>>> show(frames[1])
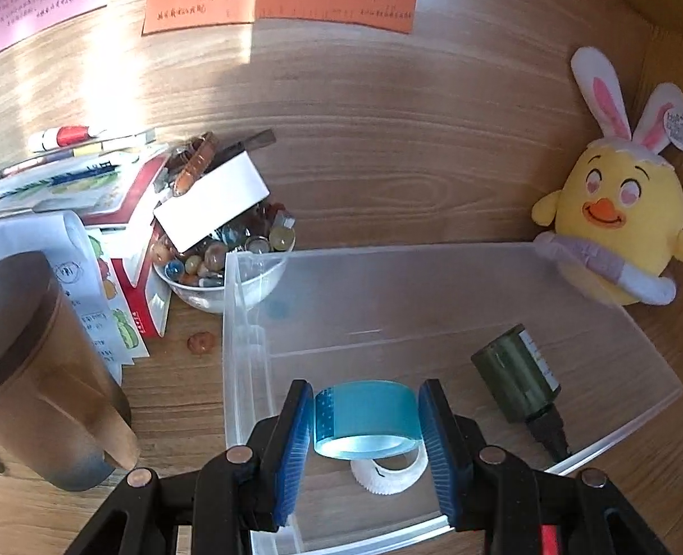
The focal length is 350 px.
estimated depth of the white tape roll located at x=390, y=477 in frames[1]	15.0cm
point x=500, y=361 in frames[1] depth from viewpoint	18.5cm
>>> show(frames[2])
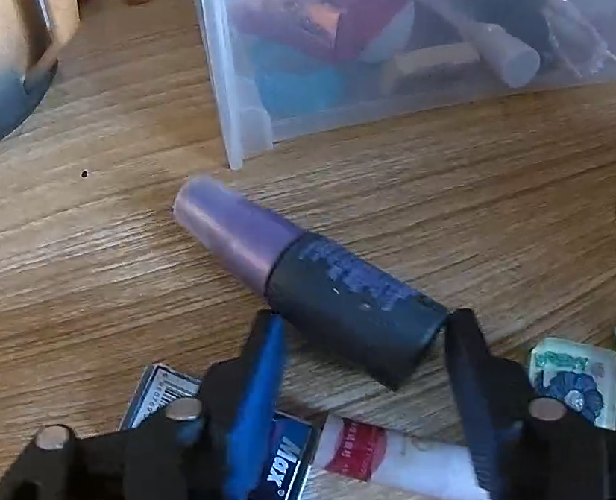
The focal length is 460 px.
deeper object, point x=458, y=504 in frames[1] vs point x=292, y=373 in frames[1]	point x=292, y=373 in frames[1]
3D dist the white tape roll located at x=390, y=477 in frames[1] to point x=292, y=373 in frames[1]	9.9cm
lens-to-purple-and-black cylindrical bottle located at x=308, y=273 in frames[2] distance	11.5cm
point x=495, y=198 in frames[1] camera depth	35.0cm
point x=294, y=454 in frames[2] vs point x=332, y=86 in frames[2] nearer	point x=294, y=454 in frames[2]
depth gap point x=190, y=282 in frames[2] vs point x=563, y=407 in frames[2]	7.4cm
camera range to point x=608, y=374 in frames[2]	10.8cm
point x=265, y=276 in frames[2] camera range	12.1cm
